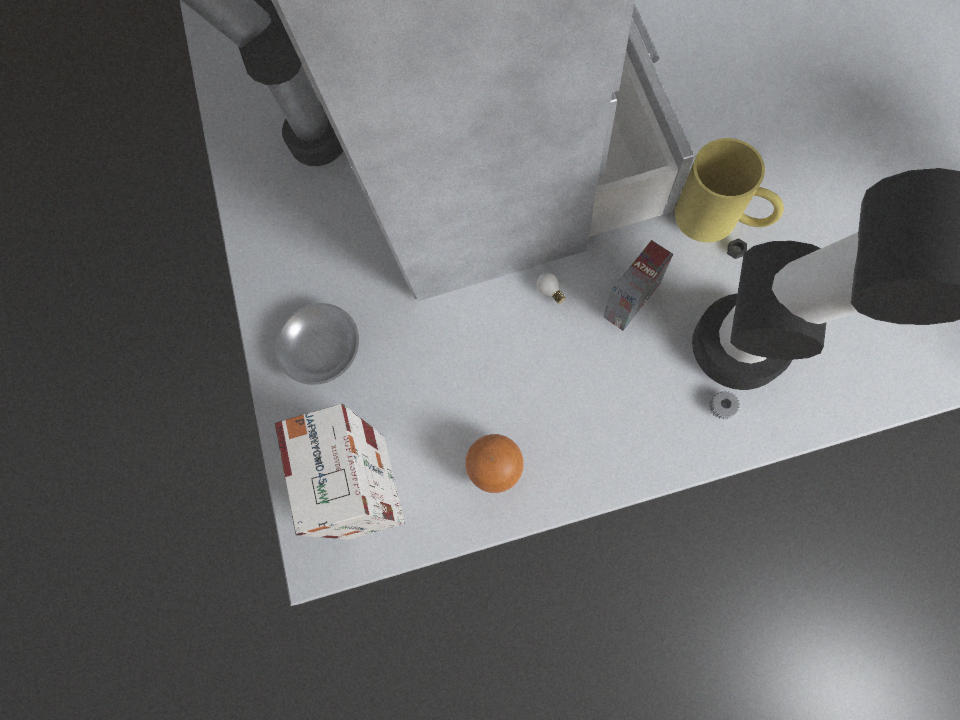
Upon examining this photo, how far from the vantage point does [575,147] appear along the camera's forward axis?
1.890 feet

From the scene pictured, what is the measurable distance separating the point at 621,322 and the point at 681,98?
1.054 feet

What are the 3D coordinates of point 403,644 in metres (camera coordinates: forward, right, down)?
(1.437, -0.167, 0.619)

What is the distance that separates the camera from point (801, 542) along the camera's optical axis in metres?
1.428

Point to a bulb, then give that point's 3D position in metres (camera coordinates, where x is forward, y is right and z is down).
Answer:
(550, 287), at (0.755, 0.081, -0.083)

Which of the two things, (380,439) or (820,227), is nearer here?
(380,439)

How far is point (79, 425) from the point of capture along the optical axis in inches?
64.71

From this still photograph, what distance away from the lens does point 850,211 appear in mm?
775

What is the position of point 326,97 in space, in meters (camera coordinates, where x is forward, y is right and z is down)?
(0.438, -0.102, -0.174)

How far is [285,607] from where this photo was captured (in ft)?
4.853

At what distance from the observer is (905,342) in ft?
2.382

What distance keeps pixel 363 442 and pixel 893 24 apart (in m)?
0.842

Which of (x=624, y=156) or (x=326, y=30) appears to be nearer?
(x=326, y=30)

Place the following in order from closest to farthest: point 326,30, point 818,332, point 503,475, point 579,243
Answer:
point 326,30, point 818,332, point 503,475, point 579,243

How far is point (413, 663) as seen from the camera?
1424 mm

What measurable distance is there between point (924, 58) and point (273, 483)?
944 millimetres

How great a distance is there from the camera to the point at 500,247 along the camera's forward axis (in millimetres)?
716

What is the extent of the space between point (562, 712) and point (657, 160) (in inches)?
45.41
